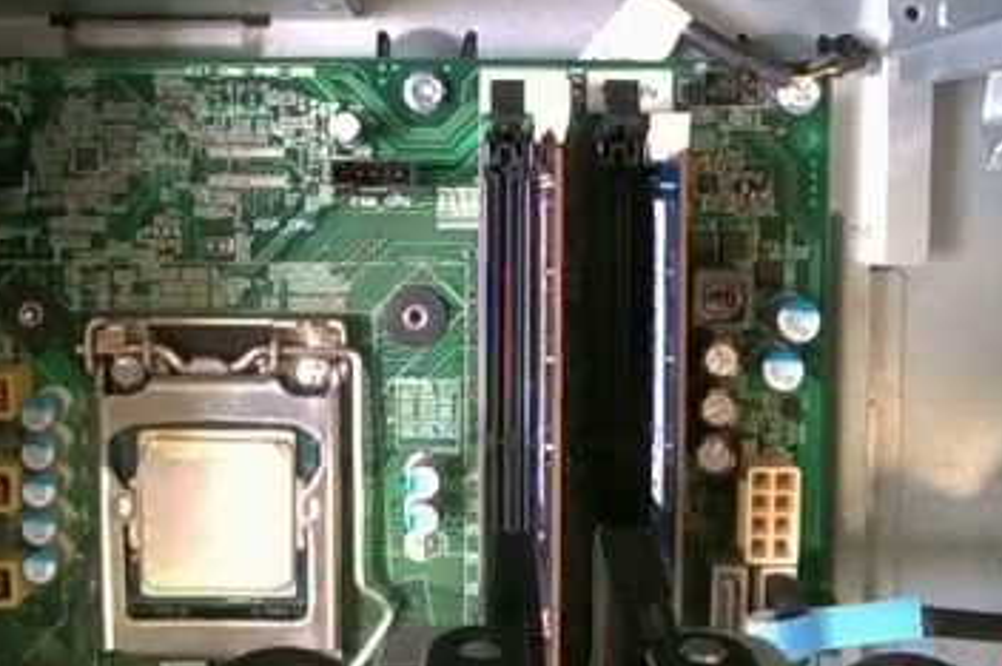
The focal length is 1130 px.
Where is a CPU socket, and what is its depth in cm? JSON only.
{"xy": [229, 416], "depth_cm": 21.6}
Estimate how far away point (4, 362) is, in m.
0.218
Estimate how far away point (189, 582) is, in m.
0.217
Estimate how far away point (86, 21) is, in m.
0.221
